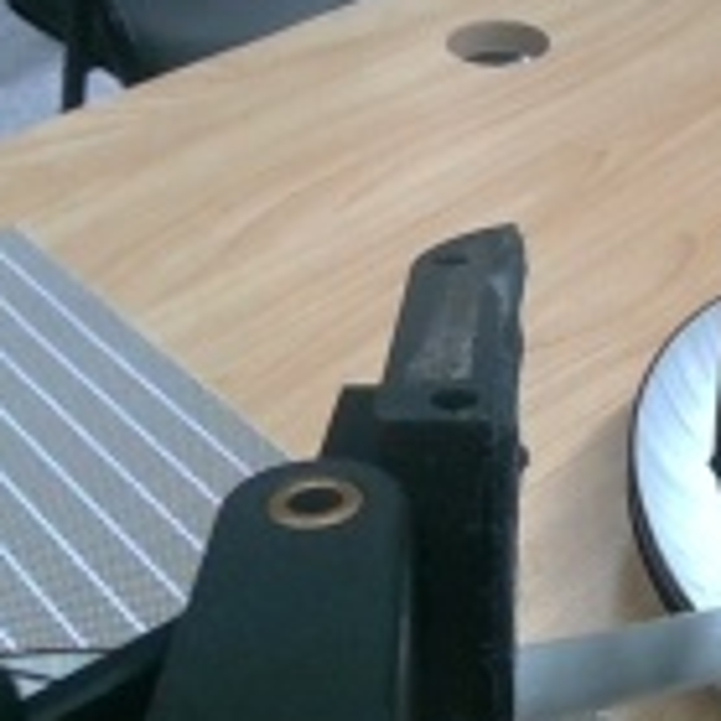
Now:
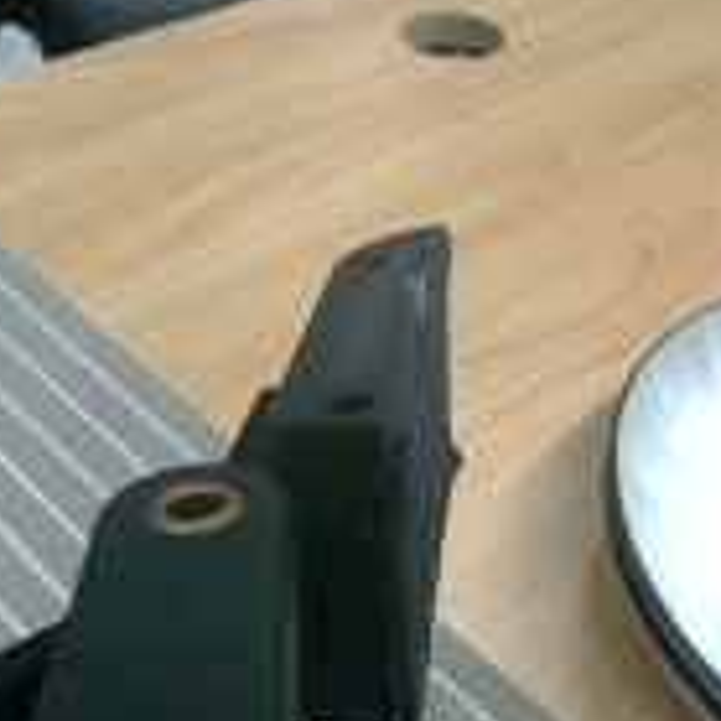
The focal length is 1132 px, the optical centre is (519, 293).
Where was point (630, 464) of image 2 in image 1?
[654, 452]
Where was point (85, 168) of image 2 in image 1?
[141, 194]
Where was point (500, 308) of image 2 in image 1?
[540, 304]
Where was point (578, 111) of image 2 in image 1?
[621, 108]
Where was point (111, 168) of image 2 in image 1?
[165, 193]
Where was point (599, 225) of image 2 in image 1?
[641, 218]
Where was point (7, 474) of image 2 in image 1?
[63, 485]
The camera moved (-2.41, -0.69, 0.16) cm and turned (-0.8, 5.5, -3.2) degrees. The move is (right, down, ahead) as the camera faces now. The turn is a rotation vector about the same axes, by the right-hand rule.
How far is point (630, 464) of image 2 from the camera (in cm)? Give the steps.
Same point in image 1: (654, 452)
Lens distortion: small
Corrected for the turn = (654, 452) rotated by (0.8, -5.5, 3.2) degrees = (536, 439)
Disparity in x = 536 - 630 = -94 px
Pixels from centre = 536 - 519 = 17 px
Depth = (focal length * move right - pixels from centre * move ahead) / disparity = (1132 * (-2.41) - 17 * 0.16) / (-94) = (-2728.12 - 2.72) / (-94) = -2730.84 / (-94) = 29.1 cm
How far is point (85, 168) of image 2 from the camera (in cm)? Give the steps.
Same point in image 1: (141, 194)
Lens distortion: small
Corrected for the turn = (141, 194) rotated by (0.8, -5.5, 3.2) degrees = (22, 149)
Disparity in x = 22 - 85 = -63 px
Pixels from centre = 22 - 519 = -497 px
Depth = (focal length * move right - pixels from centre * move ahead) / disparity = (1132 * (-2.41) - (-497) * 0.16) / (-63) = (-2728.12 - (-79.52)) / (-63) = -2648.6 / (-63) = 42.0 cm
